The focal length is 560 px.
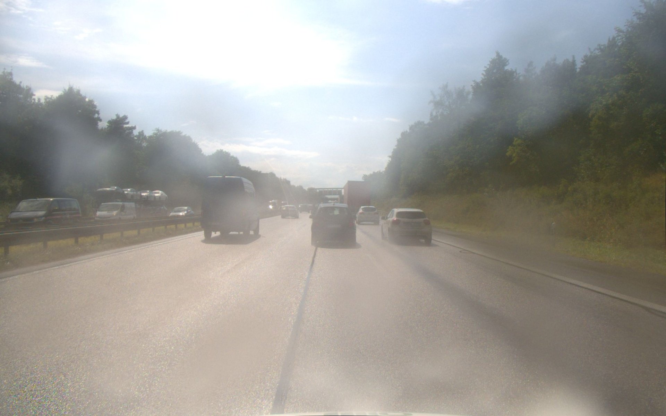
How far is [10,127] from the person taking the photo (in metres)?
70.3

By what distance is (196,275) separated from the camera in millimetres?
12372

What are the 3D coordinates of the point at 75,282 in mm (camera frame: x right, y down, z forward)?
(-5043, 1425, 10722)

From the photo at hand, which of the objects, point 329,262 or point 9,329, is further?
point 329,262

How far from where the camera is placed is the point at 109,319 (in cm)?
749

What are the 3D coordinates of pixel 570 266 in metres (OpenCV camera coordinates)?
(6.18, 1.58, 14.93)

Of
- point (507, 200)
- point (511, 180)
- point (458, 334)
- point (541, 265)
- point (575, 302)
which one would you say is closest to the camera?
point (458, 334)

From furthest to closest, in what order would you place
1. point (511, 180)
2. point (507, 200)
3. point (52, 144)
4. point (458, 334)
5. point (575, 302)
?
point (52, 144) > point (511, 180) > point (507, 200) > point (575, 302) > point (458, 334)

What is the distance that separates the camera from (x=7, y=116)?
230 ft

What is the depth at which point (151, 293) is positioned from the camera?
959 centimetres

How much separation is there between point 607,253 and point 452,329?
46.1 feet

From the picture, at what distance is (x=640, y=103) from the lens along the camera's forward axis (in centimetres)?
3102

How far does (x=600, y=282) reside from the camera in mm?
11659

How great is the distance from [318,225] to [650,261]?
10.8 metres

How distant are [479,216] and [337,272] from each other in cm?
3257

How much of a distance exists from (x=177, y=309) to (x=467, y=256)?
37.4 ft

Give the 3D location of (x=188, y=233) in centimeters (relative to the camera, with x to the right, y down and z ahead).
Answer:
(-767, 142, 2865)

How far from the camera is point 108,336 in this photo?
6.38 m

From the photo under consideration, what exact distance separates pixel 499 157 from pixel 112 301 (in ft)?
166

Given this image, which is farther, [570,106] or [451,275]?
[570,106]

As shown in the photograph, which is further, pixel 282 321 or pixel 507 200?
pixel 507 200

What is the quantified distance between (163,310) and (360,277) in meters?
4.86

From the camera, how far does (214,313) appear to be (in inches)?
316
